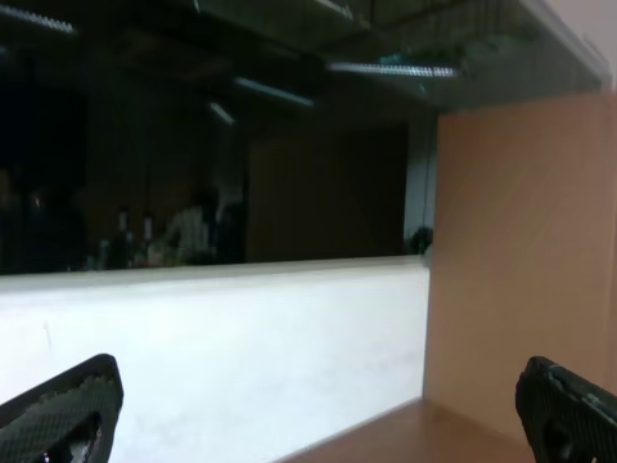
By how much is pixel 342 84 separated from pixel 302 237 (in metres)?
0.368

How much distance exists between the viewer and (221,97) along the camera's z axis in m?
0.754

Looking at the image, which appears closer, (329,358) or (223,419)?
(223,419)

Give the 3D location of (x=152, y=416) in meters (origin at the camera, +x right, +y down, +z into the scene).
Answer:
(-0.234, 0.277, 0.627)

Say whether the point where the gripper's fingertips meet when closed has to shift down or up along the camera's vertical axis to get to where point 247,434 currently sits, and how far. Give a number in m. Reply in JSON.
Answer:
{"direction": "down", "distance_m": 0.329}

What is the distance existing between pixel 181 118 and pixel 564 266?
2.676ft

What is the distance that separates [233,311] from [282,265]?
5.34 inches

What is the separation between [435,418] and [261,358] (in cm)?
51.4

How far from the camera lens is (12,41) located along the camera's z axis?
1.825ft

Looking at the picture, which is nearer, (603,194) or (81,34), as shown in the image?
(81,34)

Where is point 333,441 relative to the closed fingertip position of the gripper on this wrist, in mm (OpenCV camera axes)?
(52, 411, 782)

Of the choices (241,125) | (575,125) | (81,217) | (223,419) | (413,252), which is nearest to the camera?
(81,217)

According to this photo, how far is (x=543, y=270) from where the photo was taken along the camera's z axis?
2.946ft

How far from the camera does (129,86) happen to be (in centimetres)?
65.1

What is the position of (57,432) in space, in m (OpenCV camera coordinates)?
(-0.047, 0.038, 0.078)

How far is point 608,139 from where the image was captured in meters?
0.811

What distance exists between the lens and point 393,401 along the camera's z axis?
1.037 meters

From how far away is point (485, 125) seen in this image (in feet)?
3.271

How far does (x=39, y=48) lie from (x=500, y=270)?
0.971m

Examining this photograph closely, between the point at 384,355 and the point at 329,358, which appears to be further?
the point at 384,355

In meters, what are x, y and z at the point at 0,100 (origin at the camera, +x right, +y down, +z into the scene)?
(-0.402, -0.170, 0.548)

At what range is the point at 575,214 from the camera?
0.853 metres

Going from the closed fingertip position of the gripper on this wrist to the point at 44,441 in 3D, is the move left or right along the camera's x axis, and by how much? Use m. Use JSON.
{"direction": "left", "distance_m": 0.048}

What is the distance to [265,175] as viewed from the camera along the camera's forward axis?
0.820m

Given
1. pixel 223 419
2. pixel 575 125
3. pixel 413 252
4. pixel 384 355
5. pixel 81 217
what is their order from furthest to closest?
1. pixel 413 252
2. pixel 384 355
3. pixel 575 125
4. pixel 223 419
5. pixel 81 217

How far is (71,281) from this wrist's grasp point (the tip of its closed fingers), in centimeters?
56.4

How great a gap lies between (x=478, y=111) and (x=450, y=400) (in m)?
0.728
